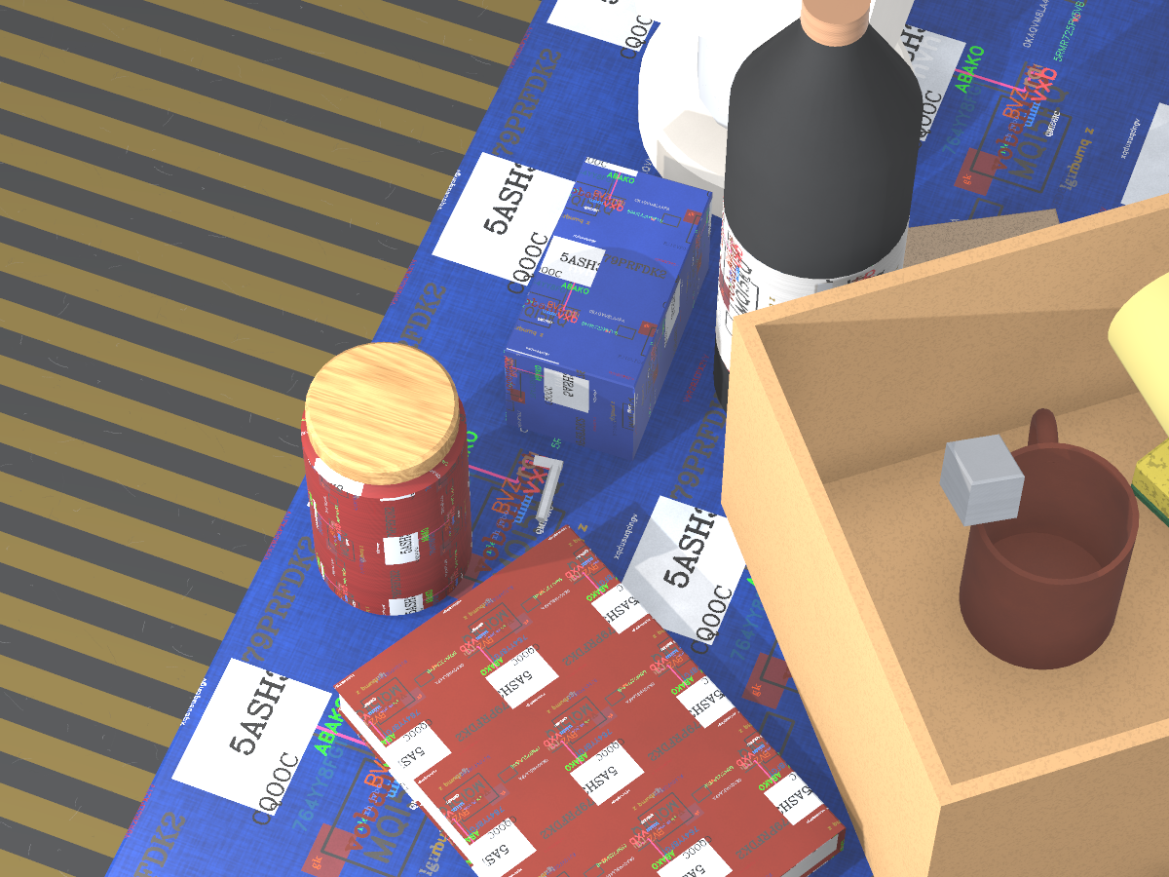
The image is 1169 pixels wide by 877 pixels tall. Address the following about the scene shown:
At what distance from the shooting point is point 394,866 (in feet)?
5.775

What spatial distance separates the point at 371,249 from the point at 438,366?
99.0 cm

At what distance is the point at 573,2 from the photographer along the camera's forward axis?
2022 millimetres

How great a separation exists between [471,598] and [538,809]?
0.381 ft

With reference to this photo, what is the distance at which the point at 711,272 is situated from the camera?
1933 millimetres

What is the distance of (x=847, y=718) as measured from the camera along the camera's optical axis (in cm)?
172.0

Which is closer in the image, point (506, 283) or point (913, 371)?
point (913, 371)

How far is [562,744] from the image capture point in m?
1.765

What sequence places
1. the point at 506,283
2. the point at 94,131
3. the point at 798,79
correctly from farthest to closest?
the point at 94,131, the point at 506,283, the point at 798,79

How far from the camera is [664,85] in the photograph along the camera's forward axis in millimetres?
1951

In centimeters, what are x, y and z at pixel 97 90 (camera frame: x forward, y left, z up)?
(279.2, 36.2, 25.9)

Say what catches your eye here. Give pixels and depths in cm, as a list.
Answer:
- jar (388, 478): 171.7 cm
- hex key (549, 484): 186.1 cm

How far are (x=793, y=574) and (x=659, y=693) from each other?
0.299 feet

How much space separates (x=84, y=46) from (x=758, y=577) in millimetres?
1149

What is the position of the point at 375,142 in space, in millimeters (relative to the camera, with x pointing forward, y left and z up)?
(2768, 154, 218)

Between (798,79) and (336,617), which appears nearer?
(798,79)

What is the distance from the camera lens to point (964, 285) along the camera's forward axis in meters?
1.746

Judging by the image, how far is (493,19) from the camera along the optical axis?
2.827m
